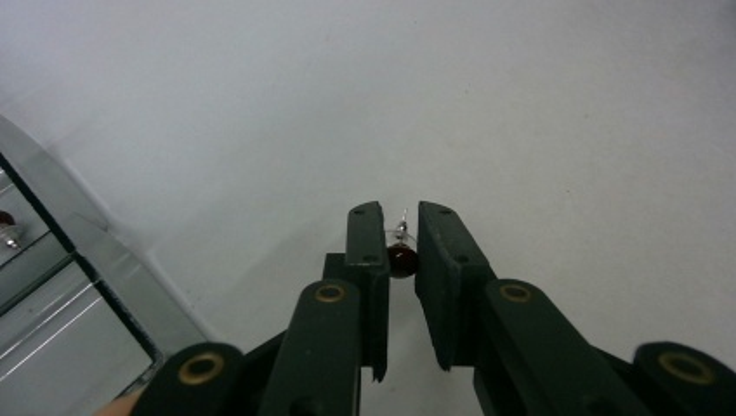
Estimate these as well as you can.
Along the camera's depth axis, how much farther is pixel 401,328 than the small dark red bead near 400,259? Seen from the camera, pixel 401,328 lies further off than the small dark red bead near 400,259 by about 3.0 cm.
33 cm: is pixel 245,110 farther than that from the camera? no
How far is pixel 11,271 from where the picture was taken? From the viewpoint of this photo, pixel 11,271 is 13.0 cm away.
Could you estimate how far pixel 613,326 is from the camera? Along the camera's viewing axis, pixel 613,326 is 12.6 cm out.
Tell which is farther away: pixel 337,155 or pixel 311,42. Of pixel 337,155 and pixel 311,42, the one sitting further away is pixel 311,42.
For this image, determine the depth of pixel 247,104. Pixel 247,104 lies at roughly 16.3 cm from the camera.
